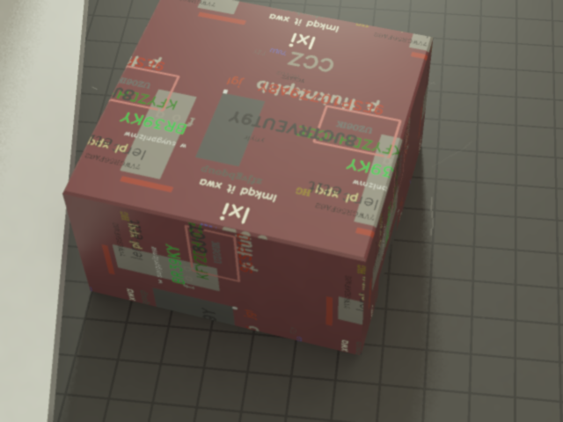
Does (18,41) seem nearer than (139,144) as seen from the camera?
No

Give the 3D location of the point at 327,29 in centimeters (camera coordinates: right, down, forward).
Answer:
(1.6, -6.1, 39.6)

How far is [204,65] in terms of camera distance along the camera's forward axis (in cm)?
38.7

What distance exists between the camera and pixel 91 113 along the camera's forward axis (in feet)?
1.48

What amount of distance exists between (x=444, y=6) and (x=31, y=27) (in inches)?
6.59

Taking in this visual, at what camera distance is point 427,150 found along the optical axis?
43.5cm

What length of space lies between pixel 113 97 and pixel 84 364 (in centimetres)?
8.8

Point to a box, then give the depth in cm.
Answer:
(253, 169), 36.0 cm

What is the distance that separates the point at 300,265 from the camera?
1.152 feet

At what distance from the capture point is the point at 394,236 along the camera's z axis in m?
0.41

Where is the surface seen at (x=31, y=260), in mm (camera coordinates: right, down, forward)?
(-85, 17, 401)

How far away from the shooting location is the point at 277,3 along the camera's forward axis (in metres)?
0.48

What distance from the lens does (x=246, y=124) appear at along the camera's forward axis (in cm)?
37.1

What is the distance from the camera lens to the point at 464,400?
1.227ft

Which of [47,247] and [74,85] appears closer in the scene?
[47,247]

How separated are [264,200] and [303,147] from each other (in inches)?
0.93

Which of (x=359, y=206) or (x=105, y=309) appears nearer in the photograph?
(x=359, y=206)

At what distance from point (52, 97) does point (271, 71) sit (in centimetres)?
10.3
